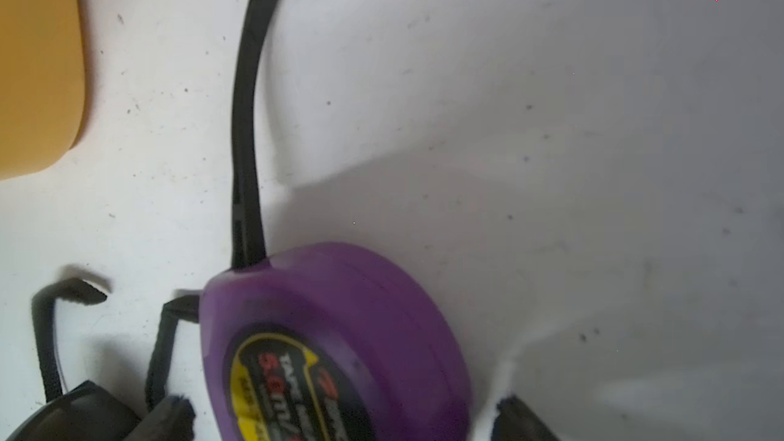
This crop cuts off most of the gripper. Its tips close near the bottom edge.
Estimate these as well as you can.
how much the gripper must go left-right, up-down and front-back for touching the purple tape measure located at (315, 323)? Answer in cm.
0.4 centimetres left, 2.7 centimetres up, 0.1 centimetres forward
